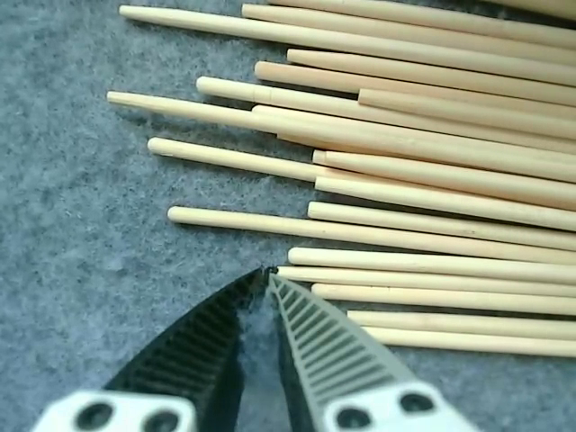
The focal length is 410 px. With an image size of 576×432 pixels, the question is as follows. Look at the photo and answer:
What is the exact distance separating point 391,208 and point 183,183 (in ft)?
0.238

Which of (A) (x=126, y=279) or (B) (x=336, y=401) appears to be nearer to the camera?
(B) (x=336, y=401)

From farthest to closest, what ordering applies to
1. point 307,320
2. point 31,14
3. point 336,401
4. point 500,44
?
point 31,14 > point 500,44 > point 307,320 > point 336,401

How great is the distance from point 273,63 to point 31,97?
0.301ft

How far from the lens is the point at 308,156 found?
13.7 centimetres

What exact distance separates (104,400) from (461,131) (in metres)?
0.119

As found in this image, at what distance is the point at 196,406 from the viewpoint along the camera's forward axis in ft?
0.250

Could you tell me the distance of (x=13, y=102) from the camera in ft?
0.497

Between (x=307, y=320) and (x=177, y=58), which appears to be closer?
(x=307, y=320)

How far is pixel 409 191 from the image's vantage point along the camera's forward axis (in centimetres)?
13.1

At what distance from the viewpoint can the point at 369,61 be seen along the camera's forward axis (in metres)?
0.129

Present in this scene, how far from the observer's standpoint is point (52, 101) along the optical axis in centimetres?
14.9

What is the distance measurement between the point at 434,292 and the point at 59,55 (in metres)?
0.155

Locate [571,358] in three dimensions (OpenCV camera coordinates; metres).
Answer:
(0.091, 0.046, 0.130)

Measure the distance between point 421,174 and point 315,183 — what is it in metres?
0.034

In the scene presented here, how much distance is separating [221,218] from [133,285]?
0.140ft

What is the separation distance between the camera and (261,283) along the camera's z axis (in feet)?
0.414

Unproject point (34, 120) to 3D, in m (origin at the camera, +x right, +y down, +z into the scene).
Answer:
(-0.093, -0.035, 0.151)

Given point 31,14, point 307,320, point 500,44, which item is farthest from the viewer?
point 31,14

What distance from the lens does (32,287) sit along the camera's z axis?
0.156 m

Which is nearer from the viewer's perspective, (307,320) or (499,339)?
(307,320)

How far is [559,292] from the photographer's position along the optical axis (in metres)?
0.128

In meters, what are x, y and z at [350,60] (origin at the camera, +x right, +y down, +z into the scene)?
(0.020, -0.049, 0.130)
